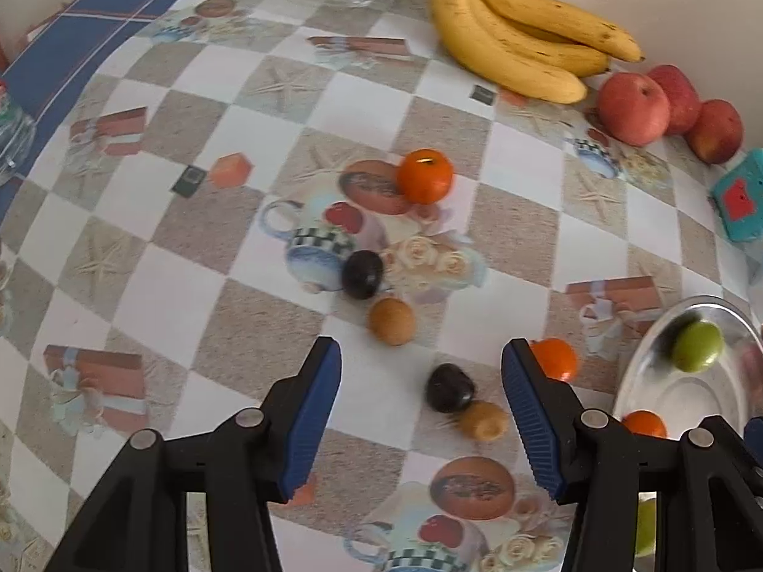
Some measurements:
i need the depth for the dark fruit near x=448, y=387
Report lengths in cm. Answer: The camera is 18.6 cm from the dark fruit near x=448, y=387.
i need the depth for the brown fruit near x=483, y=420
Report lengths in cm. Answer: The camera is 17.9 cm from the brown fruit near x=483, y=420.
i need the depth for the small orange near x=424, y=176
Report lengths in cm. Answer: The camera is 22.5 cm from the small orange near x=424, y=176.
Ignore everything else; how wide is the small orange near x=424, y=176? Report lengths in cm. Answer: Somewhere near 3.6 cm.
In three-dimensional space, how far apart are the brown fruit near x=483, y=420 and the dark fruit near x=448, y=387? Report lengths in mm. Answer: Roughly 26 mm in a straight line.
